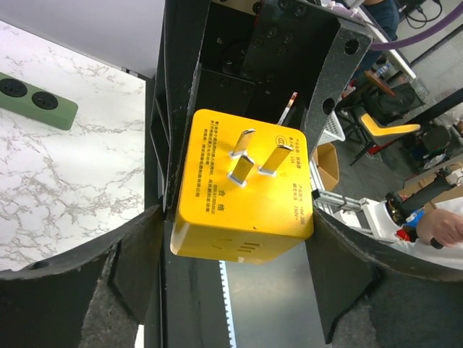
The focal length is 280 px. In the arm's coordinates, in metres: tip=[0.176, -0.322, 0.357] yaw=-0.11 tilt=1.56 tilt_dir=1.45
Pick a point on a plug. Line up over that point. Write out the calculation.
Plug: pixel (242, 206)
Spot straight below the gripper: (232, 210)
Gap right in the image: about -0.011 m (measured parallel to the ground, though from here the point appears right of the landing spot)
Gap up in the image: about -0.014 m
Image right, in the arm's axes = (cos(yaw), sin(yaw)) = (cos(-0.11), sin(-0.11)) = (0.994, -0.110)
Image up, in the arm's axes = (-sin(yaw), cos(yaw)) = (0.110, 0.994)
Move = gap right * image right + gap up * image up = -0.011 * (0.994, -0.110) + (-0.014) * (0.110, 0.994) = (-0.012, -0.013) m
New position = tip + move = (0.176, -0.322) + (-0.012, -0.013) = (0.164, -0.335) m
Distance to move = sqrt((-0.012)^2 + (-0.013)^2) = 0.018 m
Already lined up (within 0.02 m)? 0.018 < 0.02, so yes
